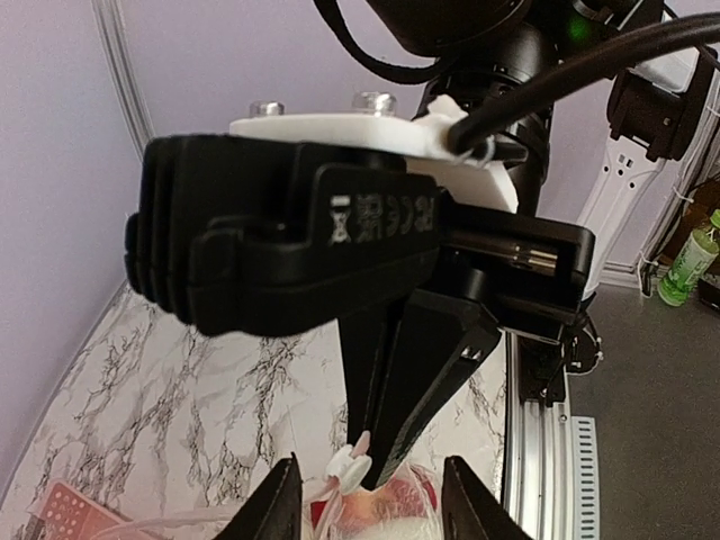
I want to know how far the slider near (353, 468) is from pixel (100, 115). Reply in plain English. Straight line: 0.738 m.
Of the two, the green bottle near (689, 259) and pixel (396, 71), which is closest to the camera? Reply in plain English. Pixel (396, 71), it seems.
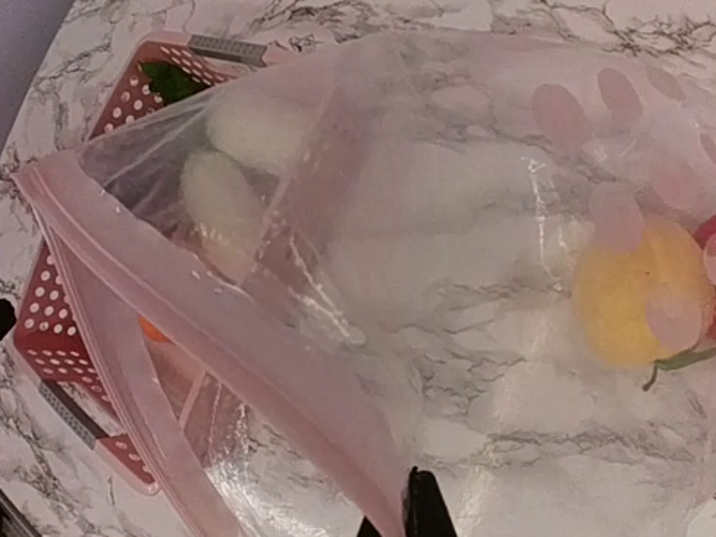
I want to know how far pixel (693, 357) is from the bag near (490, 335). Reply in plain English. Straight line: 0.127 m.
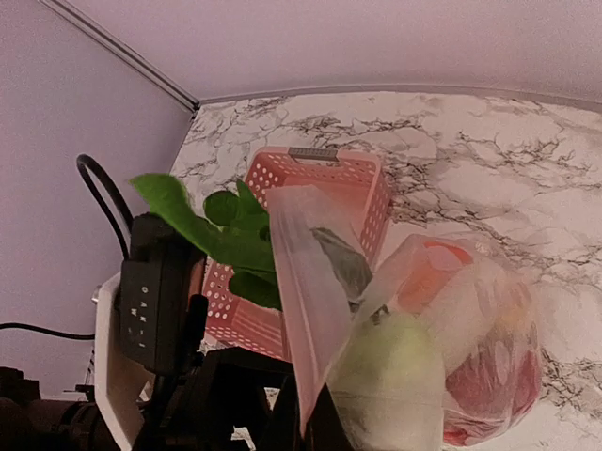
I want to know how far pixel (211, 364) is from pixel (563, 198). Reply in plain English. Straight line: 0.423 m.
